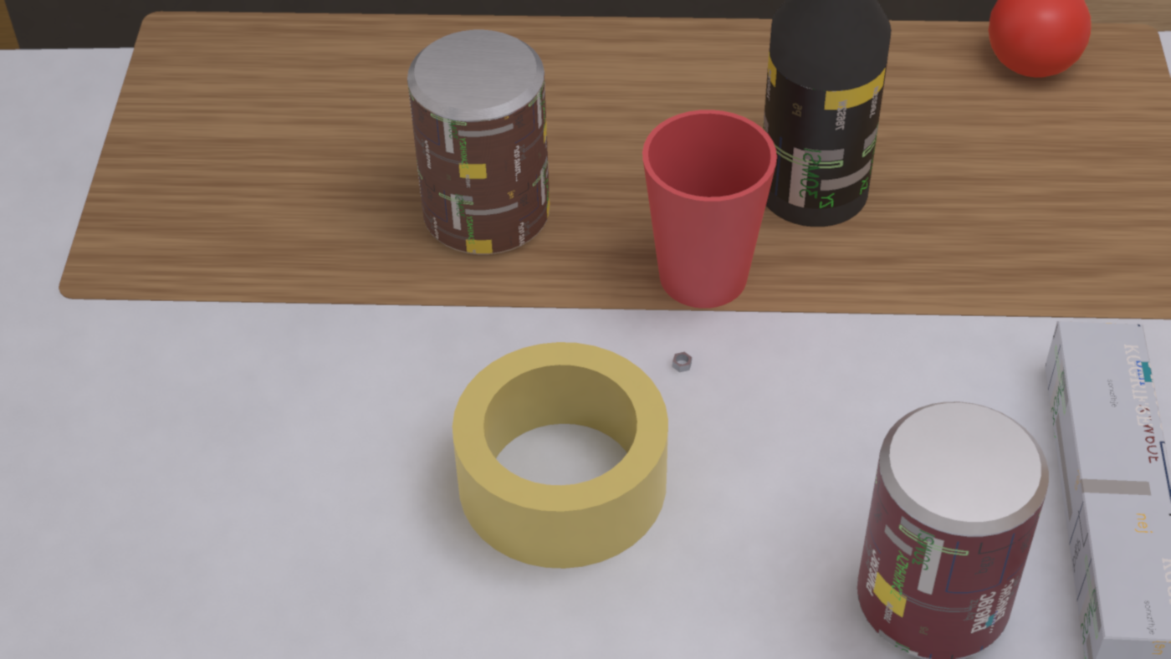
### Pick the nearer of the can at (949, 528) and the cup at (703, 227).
The can.

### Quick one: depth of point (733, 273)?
Approx. 98.3 cm.

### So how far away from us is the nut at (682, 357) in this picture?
Approx. 97.7 cm.

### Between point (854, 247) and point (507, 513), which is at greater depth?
Point (854, 247).

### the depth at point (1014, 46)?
Approx. 109.7 cm.

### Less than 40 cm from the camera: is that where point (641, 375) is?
No.

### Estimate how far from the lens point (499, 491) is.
Approx. 86.3 cm.

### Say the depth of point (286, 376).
Approx. 97.6 cm.

